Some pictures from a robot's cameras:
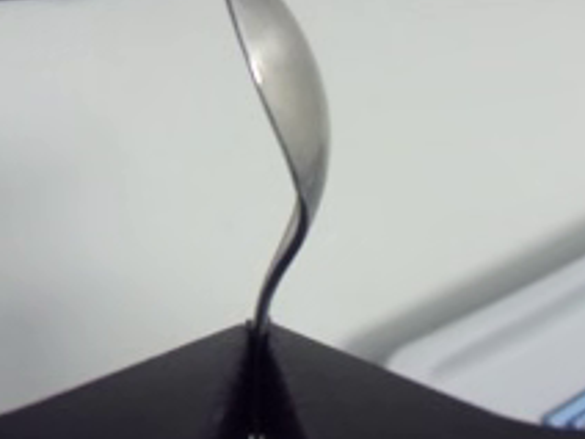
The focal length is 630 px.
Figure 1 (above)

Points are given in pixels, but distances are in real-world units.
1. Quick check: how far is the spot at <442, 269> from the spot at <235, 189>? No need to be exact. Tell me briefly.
Roughly 10cm.
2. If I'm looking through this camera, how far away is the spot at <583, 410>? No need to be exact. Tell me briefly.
I'd say 26cm.
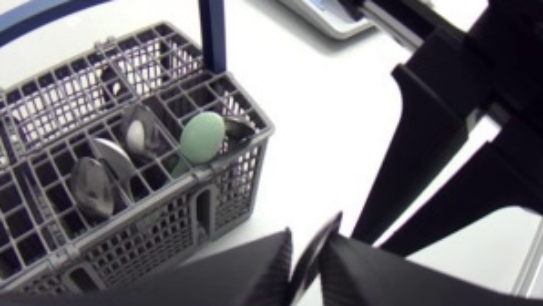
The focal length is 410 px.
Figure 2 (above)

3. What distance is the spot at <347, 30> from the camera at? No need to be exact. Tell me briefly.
Approximately 51cm.
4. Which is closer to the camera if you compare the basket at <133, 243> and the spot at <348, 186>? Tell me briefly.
The basket at <133, 243> is closer to the camera.
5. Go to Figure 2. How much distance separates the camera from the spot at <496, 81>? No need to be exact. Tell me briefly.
Approximately 12cm.
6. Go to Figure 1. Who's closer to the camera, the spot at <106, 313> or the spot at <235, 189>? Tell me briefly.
The spot at <106, 313> is nearer the lens.
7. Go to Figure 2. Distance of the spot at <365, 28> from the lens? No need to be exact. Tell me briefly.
Roughly 53cm.
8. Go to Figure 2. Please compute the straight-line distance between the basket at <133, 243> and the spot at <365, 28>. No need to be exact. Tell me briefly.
That's roughly 42cm.
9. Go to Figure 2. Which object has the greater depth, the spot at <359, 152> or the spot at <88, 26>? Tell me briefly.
Looks like the spot at <88, 26>.
